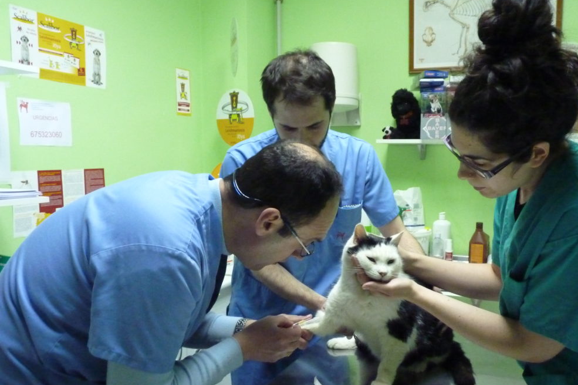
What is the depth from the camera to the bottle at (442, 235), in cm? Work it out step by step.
Opposite edges: (442, 211), (441, 258)
True span parallel to the image plane ≈ 19.5 cm
Span in the image = sqrt((442 - 441)^2 + (258 - 211)^2) = 47 px
Focal length ≈ 540 px
Depth = focal length * true span / span in the image = 540 * 19.5 / 47 = 224.0 cm
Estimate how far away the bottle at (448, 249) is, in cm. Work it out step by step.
Opposite edges: (449, 238), (448, 260)
True span parallel to the image plane ≈ 8.8 cm
Span in the image = sqrt((449 - 448)^2 + (260 - 238)^2) = 22 px
Depth = focal length * true span / span in the image = 540 * 8.8 / 22 = 216.0 cm
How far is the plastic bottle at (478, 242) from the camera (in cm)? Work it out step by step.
Opposite edges: (480, 221), (478, 263)
True span parallel to the image plane ≈ 16.9 cm
Span in the image = sqrt((480 - 478)^2 + (263 - 221)^2) = 42 px
Depth = focal length * true span / span in the image = 540 * 16.9 / 42 = 217.3 cm
